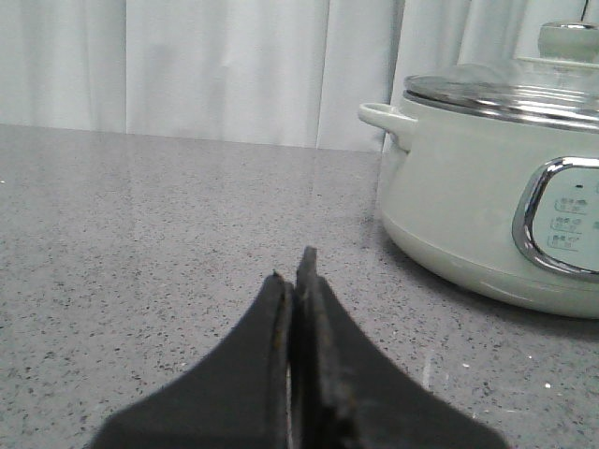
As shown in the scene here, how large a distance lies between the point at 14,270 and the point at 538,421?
1.098 feet

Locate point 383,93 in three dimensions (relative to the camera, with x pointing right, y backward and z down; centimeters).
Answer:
(13.6, -75.8, -18.3)

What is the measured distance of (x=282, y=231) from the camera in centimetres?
42.4

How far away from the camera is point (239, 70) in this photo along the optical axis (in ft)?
2.41

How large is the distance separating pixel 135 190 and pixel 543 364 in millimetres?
411

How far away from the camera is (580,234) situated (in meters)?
0.27

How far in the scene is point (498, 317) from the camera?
0.31 metres

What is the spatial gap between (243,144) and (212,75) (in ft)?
0.39

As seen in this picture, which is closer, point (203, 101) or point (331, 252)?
point (331, 252)

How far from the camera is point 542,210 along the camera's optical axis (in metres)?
0.27

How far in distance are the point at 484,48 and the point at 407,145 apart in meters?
0.50

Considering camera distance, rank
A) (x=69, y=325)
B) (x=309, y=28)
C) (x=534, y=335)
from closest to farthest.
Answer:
(x=69, y=325)
(x=534, y=335)
(x=309, y=28)

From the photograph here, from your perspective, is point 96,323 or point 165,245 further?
point 165,245

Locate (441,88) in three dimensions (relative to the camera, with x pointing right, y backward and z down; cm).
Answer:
(10.0, -32.8, -8.2)

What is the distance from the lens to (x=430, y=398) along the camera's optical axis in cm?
6.6

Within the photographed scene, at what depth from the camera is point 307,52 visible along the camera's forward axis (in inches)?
28.71

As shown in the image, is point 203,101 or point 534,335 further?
point 203,101

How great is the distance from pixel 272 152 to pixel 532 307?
488mm

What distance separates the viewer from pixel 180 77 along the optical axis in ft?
2.41

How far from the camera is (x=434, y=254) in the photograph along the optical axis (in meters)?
0.33

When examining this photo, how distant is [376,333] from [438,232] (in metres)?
0.09

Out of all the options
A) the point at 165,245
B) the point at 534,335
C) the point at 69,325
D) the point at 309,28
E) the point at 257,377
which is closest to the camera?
the point at 257,377

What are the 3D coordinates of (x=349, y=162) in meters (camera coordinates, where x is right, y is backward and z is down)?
(0.076, -0.705, -0.064)
